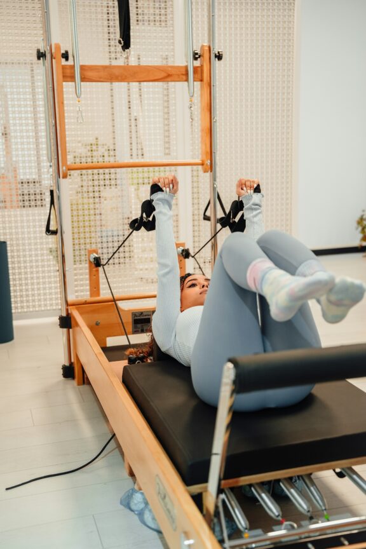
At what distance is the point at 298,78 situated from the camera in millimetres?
4441

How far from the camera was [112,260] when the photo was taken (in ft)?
14.5

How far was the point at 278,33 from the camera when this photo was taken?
14.4ft

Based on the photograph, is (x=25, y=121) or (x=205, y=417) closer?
(x=205, y=417)

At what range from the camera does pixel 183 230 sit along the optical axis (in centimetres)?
454

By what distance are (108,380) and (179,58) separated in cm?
283

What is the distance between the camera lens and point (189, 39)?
9.70 feet

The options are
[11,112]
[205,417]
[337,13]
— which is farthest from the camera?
[337,13]

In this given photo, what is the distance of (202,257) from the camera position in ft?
15.5

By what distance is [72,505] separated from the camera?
2.09 meters

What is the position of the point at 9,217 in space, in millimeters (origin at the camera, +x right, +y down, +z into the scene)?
(-1269, -415, 4469)

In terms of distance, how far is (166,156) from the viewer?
4.46 meters

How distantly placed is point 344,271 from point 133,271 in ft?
9.02

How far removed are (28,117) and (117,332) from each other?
1.92m

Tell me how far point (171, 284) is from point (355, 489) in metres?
0.97

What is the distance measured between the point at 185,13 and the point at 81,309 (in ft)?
5.20

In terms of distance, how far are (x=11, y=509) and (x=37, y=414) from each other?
2.79ft

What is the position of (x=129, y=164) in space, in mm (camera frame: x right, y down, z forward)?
(-274, -570, 3166)

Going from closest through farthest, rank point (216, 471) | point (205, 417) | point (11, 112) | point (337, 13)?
point (216, 471), point (205, 417), point (11, 112), point (337, 13)

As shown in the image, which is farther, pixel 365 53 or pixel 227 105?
pixel 365 53

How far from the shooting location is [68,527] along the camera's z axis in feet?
6.40

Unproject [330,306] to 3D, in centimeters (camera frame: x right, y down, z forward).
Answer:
(34, 7, 139)

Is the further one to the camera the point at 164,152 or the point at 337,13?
the point at 337,13
